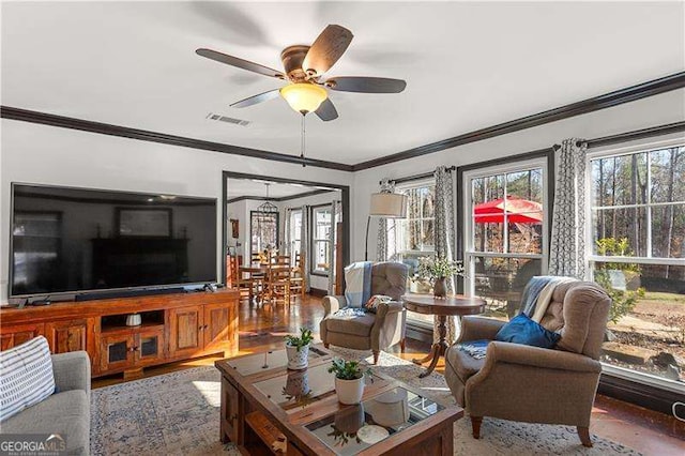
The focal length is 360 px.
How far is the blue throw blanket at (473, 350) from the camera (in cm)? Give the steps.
Opposite edges: (457, 346), (488, 346)
Actual size: about 23.5 cm
Apparent size = 488 - 457 = 31 px
Depth = focal length * actual size / apparent size = 360 * 23.5 / 31 = 272.9 cm
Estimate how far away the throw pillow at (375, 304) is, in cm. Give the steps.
Opposite edges: (365, 311), (387, 295)
Actual size: about 29.9 cm
Apparent size = sqrt((387 - 365)^2 + (311 - 295)^2) = 27 px
Depth = focal length * actual size / apparent size = 360 * 29.9 / 27 = 398.7 cm
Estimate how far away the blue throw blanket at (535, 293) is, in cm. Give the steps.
Opposite edges: (544, 275), (521, 313)
Actual size: about 35.9 cm
Apparent size = sqrt((544 - 521)^2 + (313 - 275)^2) = 44 px
Depth = focal length * actual size / apparent size = 360 * 35.9 / 44 = 293.7 cm
